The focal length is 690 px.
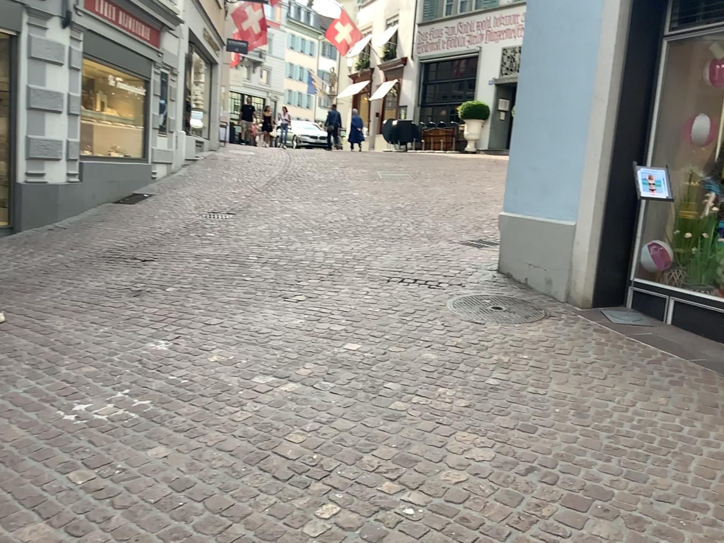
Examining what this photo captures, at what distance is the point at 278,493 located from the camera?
2605 millimetres

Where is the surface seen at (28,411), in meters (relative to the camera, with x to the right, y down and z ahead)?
(-1.64, 0.69, 3.38)

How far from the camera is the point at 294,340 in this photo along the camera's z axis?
14.7 feet

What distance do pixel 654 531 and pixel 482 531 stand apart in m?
0.60

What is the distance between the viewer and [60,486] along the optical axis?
8.73 ft

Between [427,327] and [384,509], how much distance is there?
239cm

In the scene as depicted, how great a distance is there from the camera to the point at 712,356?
4.50 m

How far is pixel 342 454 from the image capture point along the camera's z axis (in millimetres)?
2924

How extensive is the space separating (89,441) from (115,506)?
2.06 ft

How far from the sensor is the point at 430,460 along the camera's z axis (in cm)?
287

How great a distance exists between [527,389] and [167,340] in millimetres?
2288

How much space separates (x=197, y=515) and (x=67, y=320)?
9.53ft

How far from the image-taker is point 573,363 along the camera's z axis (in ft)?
13.8

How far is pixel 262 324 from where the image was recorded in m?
4.80

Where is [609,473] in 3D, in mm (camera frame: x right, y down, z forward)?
(999, 817, 2801)

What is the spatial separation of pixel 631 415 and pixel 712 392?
0.70 m

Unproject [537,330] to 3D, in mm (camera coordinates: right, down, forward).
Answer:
(1232, 415, 4849)

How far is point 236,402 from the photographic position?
3.48 meters
